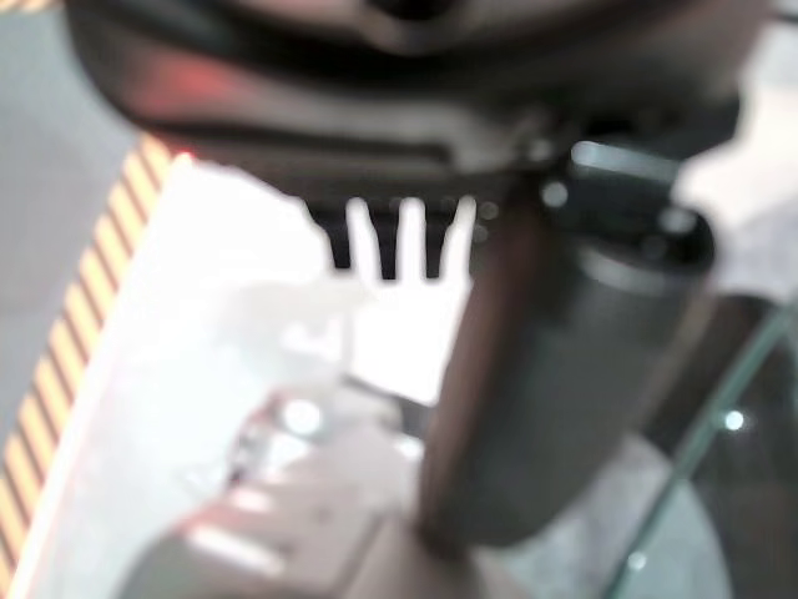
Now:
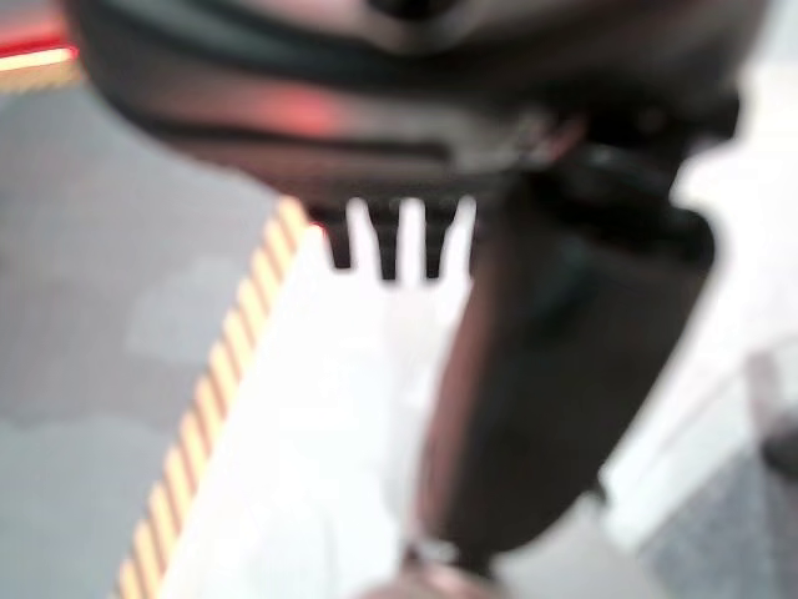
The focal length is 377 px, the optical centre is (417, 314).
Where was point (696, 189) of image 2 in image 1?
hidden
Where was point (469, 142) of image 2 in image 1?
on the gripper
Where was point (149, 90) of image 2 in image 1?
on the gripper
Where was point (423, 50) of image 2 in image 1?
on the gripper
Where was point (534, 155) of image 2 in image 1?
on the gripper
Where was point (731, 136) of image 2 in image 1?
on the gripper
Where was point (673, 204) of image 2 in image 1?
on the gripper
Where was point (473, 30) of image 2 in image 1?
on the gripper
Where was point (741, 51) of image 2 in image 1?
on the gripper
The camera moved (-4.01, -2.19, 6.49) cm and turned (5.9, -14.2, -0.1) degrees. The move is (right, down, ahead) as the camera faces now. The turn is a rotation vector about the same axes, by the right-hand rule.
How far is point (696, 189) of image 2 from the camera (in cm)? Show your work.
In image 1: hidden, so can't triangulate
Depth by eye: about 47.7 cm
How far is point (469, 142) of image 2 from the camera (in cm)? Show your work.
In image 1: it moves with the camera, so can't triangulate
Depth by eye: about 5.5 cm
